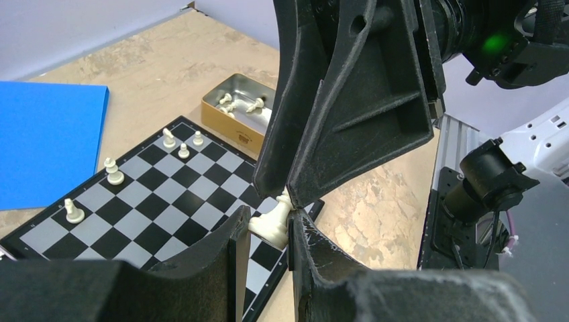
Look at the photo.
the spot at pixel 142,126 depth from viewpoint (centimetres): 48
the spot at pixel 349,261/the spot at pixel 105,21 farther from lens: spot at pixel 105,21
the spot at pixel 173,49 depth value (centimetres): 63
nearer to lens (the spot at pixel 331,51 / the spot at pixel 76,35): spot at pixel 331,51
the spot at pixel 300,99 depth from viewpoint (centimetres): 15
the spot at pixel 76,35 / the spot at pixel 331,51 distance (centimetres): 62
